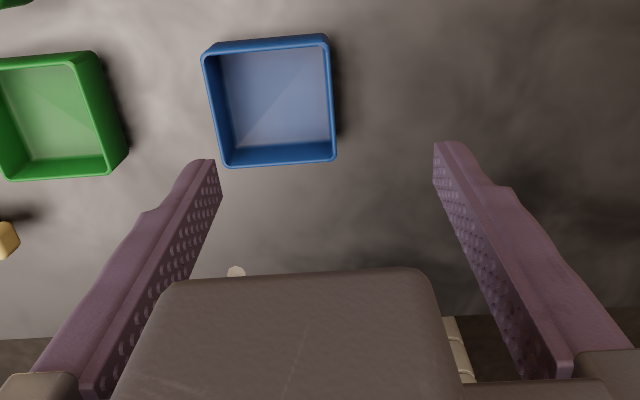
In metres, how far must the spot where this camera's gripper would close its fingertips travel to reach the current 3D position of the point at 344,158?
0.132

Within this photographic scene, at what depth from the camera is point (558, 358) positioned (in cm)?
7.6

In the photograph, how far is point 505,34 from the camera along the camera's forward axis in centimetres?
25.8

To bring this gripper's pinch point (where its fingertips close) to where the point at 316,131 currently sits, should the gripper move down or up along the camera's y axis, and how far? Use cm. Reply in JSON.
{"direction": "up", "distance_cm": 3.3}

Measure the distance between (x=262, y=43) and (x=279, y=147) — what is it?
6.9 centimetres

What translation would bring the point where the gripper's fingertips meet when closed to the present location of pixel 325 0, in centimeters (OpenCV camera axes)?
(0.1, -10.2, 8.2)

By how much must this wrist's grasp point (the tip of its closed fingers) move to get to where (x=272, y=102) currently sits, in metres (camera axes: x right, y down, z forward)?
(-0.032, -0.050, 0.109)

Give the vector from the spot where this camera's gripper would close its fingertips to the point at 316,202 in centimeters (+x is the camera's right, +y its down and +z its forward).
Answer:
(-0.4, 1.3, 14.8)

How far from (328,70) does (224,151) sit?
7.9cm

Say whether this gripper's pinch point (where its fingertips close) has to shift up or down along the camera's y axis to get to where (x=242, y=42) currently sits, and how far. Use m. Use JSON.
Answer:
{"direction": "up", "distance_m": 0.078}

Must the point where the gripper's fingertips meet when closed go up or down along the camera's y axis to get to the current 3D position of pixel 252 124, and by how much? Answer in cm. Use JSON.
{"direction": "up", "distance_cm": 3.7}

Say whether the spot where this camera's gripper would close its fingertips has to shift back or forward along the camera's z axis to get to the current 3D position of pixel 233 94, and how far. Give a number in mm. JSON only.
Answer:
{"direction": "forward", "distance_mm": 107}

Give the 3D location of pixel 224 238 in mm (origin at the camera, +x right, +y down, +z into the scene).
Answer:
(-72, 29, 332)

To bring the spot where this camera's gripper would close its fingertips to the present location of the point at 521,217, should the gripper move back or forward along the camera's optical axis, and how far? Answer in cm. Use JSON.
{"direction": "back", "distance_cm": 5.5}

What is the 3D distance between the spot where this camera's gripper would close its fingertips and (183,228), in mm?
60

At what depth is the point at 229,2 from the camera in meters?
0.252

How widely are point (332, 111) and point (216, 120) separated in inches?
2.64

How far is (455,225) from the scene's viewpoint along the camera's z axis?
0.455 ft

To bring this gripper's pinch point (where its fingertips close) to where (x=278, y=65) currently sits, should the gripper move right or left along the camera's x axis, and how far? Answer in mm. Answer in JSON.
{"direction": "left", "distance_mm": 27}

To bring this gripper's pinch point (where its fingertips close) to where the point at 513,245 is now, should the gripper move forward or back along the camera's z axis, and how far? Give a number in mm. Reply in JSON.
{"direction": "back", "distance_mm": 65}
